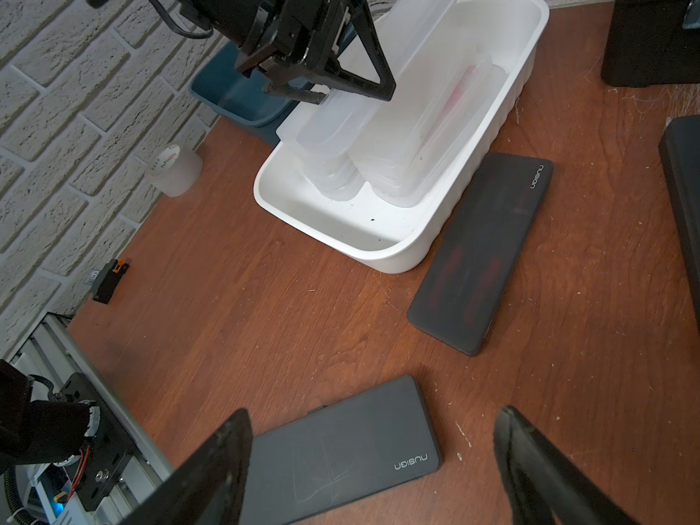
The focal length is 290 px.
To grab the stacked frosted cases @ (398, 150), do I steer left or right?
Right.
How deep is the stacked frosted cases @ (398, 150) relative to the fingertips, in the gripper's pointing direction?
0.251 m.
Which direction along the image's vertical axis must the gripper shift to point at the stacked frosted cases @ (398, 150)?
Up.
